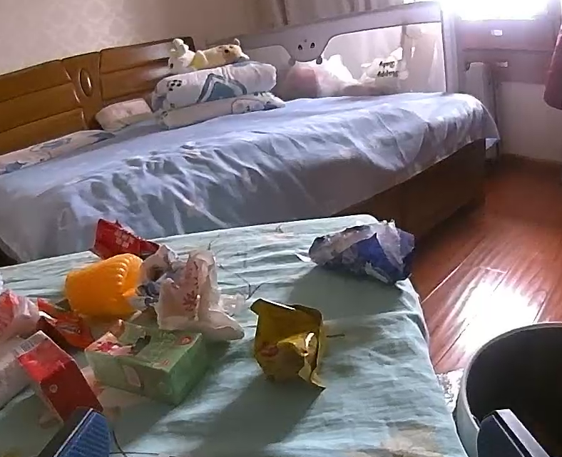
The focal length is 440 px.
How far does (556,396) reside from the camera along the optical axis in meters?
0.343

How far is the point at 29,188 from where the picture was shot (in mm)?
1033

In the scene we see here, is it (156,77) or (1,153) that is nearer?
(1,153)

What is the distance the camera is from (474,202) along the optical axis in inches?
73.30

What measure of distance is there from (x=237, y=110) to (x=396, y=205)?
1.012 m

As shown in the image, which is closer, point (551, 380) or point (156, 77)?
point (551, 380)

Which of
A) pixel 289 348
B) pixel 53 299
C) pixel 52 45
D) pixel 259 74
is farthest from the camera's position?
pixel 52 45

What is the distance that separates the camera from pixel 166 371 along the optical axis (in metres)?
0.272

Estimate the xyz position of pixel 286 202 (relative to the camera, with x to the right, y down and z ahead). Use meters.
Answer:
(0.011, -0.055, 0.950)

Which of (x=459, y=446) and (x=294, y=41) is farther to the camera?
(x=294, y=41)

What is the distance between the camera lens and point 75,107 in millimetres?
2484

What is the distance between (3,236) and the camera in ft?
3.982

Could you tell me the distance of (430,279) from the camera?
133.9 cm

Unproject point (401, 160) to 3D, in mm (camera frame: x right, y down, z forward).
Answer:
(355, -208, 1265)

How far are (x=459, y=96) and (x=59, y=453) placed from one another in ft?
6.368

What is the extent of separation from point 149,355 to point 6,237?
3.671ft

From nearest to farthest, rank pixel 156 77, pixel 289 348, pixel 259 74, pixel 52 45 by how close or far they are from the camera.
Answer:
pixel 289 348
pixel 259 74
pixel 52 45
pixel 156 77

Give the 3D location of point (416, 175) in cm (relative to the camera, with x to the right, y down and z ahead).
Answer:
(43.4, -18.0, 137.4)

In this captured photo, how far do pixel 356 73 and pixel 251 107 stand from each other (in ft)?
2.248

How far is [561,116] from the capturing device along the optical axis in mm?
2161

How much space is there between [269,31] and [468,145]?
4.983 ft

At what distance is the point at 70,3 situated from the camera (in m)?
2.383

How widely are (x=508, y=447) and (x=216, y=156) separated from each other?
33.67 inches
